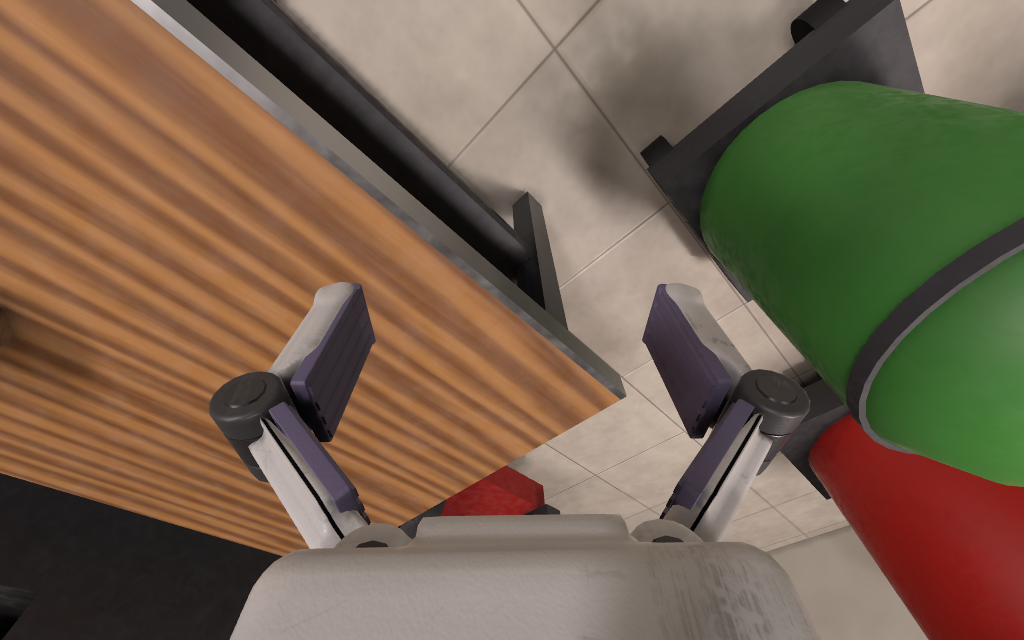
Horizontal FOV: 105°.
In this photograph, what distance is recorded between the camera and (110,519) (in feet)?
3.090

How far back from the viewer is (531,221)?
1114mm

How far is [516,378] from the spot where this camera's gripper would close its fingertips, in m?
0.499

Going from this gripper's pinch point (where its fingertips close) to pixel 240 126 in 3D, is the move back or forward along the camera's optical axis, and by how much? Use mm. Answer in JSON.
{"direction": "forward", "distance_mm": 257}

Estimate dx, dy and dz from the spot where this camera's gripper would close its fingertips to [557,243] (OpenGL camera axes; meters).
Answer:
(0.165, 0.273, -1.284)

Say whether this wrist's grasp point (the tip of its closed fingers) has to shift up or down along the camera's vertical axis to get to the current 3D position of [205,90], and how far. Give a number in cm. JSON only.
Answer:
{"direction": "up", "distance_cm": 21.5}

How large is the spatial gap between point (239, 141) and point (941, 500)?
6.798 ft

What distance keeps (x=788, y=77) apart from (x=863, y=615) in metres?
3.437

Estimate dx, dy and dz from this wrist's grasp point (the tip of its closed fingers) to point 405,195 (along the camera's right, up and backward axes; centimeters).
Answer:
(-12.9, 14.8, -34.1)

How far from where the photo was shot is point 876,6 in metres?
0.831

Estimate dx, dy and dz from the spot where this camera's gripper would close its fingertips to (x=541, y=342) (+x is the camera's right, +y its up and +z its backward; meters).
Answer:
(0.044, -0.036, -0.444)

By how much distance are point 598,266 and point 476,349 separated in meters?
1.005

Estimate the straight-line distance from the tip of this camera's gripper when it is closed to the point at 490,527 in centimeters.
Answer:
8.5

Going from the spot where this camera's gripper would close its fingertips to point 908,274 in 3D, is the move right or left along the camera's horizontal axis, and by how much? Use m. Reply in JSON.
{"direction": "right", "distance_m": 0.534}

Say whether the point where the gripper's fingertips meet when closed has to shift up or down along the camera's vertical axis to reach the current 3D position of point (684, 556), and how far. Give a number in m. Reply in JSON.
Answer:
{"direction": "down", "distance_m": 0.034}

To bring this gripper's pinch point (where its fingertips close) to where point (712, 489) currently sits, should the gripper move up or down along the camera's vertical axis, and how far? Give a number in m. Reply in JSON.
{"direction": "down", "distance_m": 0.035}

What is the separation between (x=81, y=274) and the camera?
1.616 ft

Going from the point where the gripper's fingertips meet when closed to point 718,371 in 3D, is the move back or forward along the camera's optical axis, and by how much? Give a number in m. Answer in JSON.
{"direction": "back", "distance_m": 0.038}

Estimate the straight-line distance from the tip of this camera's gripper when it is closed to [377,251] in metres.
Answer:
0.392

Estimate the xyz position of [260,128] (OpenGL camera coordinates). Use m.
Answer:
(-0.253, 0.193, -0.395)
